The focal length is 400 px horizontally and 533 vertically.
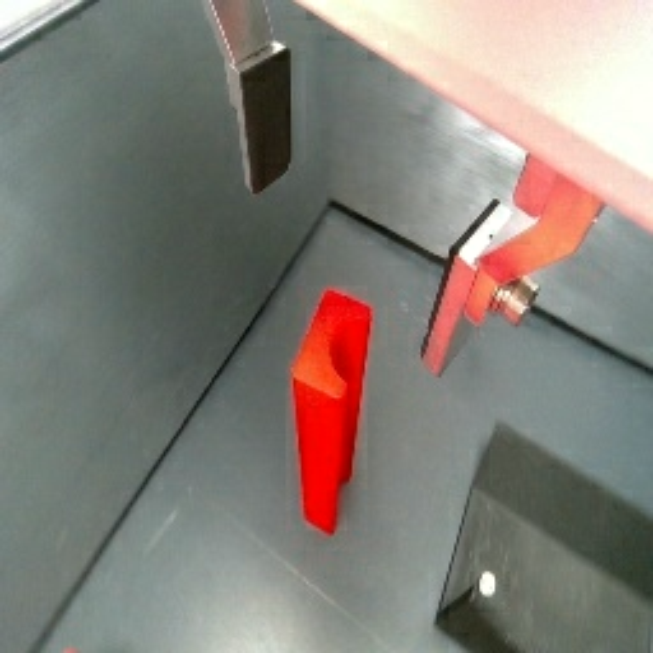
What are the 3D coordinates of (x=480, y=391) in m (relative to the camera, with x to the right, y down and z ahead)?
(0.134, 0.039, 0.330)

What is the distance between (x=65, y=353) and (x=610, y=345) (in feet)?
1.395

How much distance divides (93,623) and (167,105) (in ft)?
0.919

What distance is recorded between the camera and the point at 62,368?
258 mm

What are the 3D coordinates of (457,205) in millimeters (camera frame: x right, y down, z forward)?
(131, -88, 375)

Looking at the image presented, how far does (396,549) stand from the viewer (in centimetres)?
27.6

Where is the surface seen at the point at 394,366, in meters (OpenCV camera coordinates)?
(0.064, 0.024, 0.342)

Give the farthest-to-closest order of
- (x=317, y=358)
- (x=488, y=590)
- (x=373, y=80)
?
1. (x=373, y=80)
2. (x=488, y=590)
3. (x=317, y=358)

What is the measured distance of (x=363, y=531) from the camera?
281mm

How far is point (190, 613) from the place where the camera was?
0.845 ft

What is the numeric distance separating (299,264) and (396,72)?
17.0 cm

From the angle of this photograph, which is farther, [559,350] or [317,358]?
[559,350]

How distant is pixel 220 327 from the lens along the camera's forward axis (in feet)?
1.089

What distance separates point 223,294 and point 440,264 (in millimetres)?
209

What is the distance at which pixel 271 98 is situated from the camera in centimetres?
13.1

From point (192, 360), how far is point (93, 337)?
0.235 ft

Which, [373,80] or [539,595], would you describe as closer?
[539,595]

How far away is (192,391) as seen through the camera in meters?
0.313

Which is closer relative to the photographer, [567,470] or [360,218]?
[567,470]

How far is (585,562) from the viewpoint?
265 millimetres

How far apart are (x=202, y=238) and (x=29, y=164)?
0.388 feet

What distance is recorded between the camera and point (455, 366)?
0.342m

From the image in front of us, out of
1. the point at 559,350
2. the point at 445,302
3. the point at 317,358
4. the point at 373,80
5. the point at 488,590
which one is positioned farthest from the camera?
the point at 373,80
